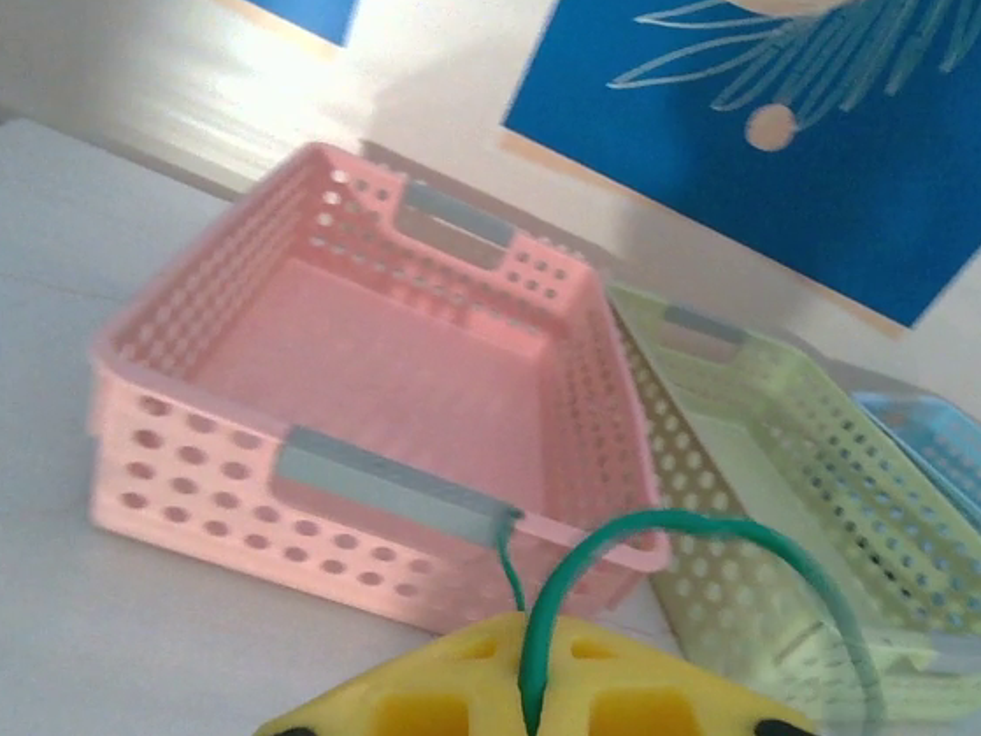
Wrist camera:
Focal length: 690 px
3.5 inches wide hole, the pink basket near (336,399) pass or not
nope
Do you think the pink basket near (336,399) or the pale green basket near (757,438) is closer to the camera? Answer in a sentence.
The pink basket near (336,399) and the pale green basket near (757,438) differ in depth, and the closer of them is the pink basket.
